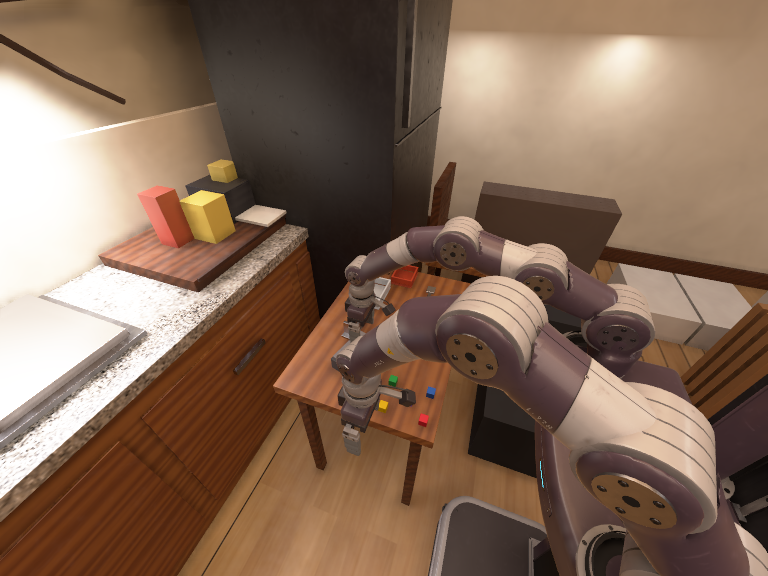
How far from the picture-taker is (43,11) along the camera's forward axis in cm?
109.9

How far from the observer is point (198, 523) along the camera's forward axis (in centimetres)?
128.0

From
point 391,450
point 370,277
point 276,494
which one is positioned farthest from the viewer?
point 391,450

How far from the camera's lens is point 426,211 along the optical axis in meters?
2.120

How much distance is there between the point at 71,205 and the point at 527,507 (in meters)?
2.246

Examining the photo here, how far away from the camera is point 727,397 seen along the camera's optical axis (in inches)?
65.10

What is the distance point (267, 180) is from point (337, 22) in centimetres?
69.2

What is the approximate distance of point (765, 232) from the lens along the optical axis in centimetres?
251.6

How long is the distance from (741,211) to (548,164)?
1.495m

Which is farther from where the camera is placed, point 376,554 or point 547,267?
point 376,554

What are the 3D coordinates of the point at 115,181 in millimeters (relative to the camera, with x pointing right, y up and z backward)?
(-1077, 427, -1260)

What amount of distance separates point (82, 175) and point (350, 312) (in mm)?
1169

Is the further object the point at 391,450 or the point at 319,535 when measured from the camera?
the point at 391,450

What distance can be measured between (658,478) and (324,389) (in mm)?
928

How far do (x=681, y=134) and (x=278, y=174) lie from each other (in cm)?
291.2

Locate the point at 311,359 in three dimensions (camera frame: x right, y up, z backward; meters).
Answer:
(-0.263, -0.259, -1.138)

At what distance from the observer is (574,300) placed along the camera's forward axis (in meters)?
0.555

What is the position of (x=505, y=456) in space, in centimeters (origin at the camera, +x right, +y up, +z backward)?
(58.7, -81.4, -151.7)

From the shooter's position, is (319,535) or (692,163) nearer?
(319,535)

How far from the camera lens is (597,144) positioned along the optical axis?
254.4 cm

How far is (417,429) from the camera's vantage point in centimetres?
94.5

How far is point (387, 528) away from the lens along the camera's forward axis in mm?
1376

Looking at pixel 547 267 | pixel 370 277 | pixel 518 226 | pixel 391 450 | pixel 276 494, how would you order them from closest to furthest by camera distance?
pixel 547 267, pixel 370 277, pixel 276 494, pixel 391 450, pixel 518 226
